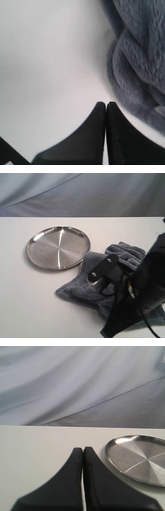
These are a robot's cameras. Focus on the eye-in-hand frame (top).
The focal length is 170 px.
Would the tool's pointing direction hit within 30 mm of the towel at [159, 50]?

No

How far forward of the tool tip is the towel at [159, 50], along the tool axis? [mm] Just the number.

31

